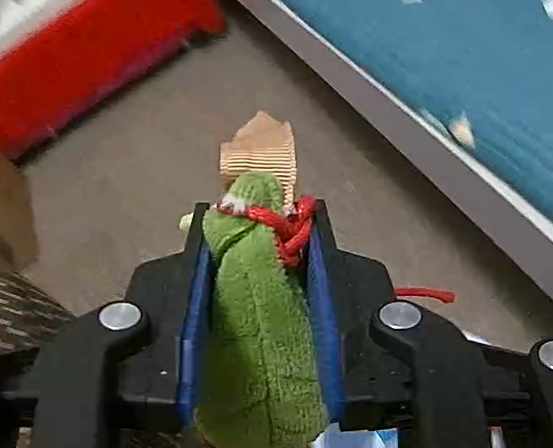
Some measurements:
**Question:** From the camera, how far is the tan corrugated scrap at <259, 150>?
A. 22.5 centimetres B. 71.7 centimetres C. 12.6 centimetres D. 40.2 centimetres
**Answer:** C

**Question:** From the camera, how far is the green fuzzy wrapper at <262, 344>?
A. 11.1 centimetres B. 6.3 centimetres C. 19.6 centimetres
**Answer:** A

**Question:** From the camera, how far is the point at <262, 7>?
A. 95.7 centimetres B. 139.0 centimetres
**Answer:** A

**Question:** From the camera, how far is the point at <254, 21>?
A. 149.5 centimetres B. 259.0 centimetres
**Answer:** A

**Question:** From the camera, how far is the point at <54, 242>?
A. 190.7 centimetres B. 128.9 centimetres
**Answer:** B

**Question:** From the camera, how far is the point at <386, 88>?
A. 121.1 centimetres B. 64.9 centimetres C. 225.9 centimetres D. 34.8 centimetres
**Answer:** B

